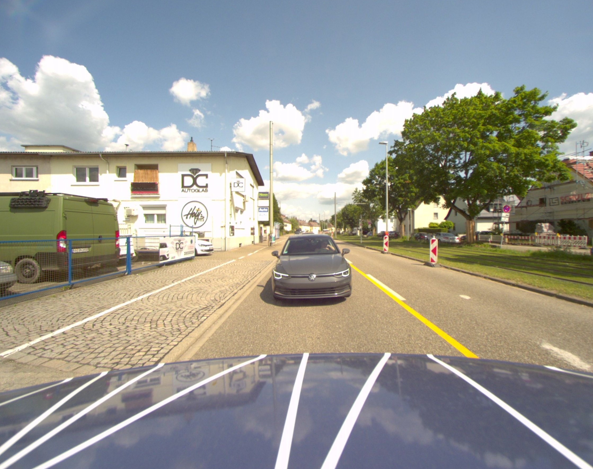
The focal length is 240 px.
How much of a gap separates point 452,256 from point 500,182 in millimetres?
12015

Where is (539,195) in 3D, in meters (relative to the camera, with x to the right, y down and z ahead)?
(30.61, -4.89, 28.94)

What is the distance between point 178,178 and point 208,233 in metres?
4.57

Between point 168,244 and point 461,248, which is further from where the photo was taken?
point 461,248

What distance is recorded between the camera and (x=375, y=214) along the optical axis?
53.8 metres

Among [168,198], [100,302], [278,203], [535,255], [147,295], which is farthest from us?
[278,203]

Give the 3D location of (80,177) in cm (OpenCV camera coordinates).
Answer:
(-1643, -434, 1911)

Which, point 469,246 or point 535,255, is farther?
point 469,246

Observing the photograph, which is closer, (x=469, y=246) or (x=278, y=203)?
(x=469, y=246)

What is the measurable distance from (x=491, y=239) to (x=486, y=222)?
13.1 meters

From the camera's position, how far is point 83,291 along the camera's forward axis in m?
6.78

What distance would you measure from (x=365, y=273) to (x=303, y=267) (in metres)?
4.52

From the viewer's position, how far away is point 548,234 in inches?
903

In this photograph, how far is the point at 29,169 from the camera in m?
18.9

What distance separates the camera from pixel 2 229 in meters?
6.98

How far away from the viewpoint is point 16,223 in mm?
6980

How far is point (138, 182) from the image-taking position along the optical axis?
715 inches

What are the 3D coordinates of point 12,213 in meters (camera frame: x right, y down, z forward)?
(-7.80, -0.58, 6.99)

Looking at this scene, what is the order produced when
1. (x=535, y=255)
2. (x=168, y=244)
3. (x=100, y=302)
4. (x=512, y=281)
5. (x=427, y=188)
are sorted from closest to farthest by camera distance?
(x=100, y=302) < (x=512, y=281) < (x=168, y=244) < (x=535, y=255) < (x=427, y=188)

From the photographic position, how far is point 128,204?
726 inches

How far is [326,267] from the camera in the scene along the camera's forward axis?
5164 mm

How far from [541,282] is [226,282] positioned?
10.1 m

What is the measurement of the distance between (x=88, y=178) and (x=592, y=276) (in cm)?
2874
